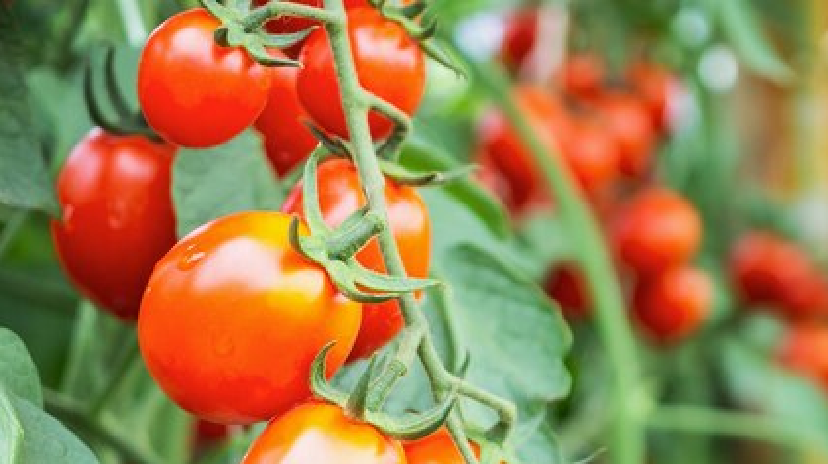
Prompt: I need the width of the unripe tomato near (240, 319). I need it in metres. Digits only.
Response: 0.037

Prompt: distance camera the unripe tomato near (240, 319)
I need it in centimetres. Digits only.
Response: 40.8

